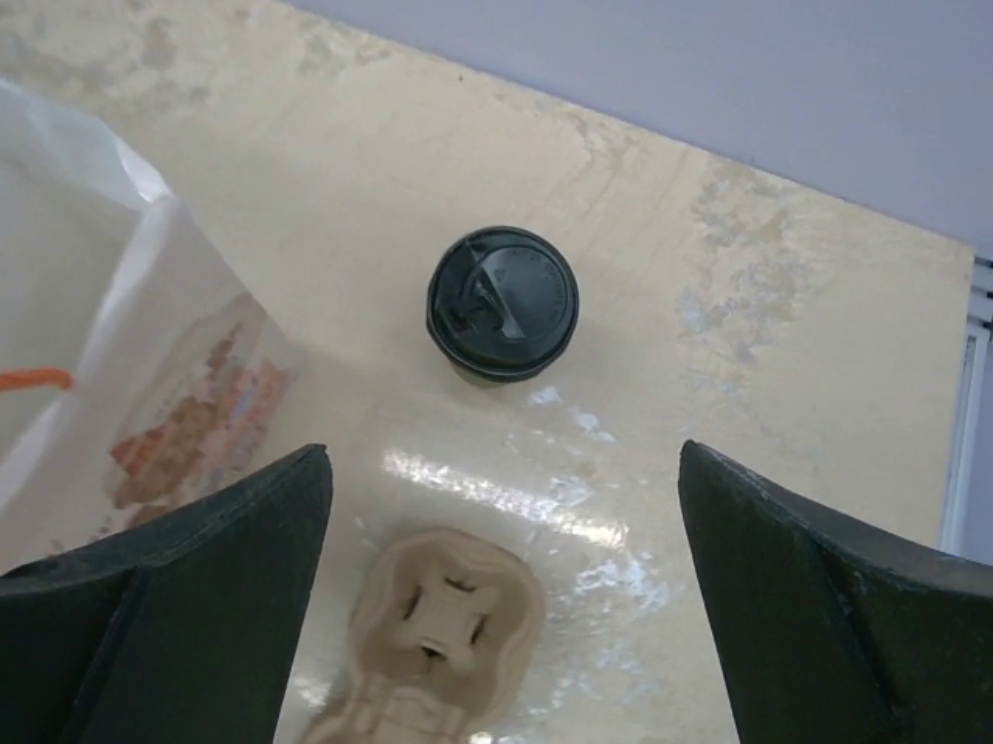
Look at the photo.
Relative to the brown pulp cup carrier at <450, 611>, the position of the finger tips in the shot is higher.
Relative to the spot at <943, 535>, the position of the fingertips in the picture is higher.
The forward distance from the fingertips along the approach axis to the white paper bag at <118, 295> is 5.6 centimetres.
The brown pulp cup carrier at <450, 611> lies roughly 27.6 centimetres from the fingertips.
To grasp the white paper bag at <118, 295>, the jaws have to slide left.
